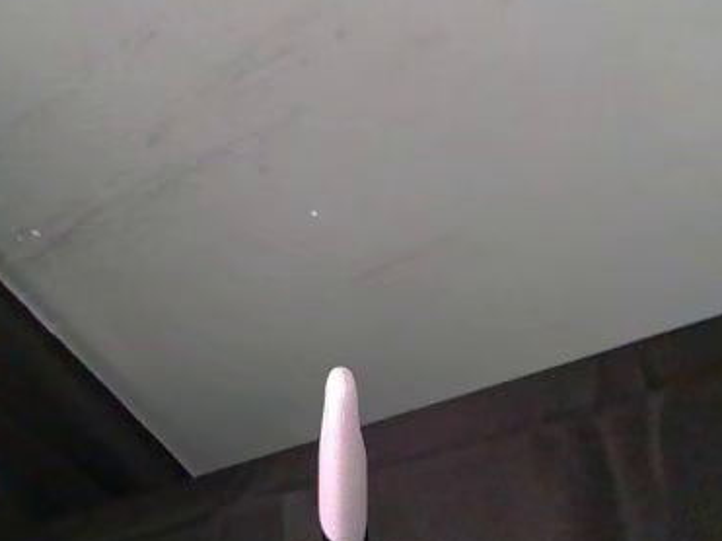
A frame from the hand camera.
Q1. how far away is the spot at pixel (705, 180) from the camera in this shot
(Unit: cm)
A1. Approx. 70.7 cm

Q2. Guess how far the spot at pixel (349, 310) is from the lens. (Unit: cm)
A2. Approx. 86.6 cm

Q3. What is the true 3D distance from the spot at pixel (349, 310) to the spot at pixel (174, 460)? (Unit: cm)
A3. Approx. 38.3 cm

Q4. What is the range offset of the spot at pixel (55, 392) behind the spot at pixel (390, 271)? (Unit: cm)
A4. Approx. 13.1 cm

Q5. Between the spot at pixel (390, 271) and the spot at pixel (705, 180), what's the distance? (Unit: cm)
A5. Approx. 31.1 cm

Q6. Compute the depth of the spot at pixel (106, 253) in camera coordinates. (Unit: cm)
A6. Approx. 89.0 cm

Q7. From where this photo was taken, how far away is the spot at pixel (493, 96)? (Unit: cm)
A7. Approx. 69.4 cm

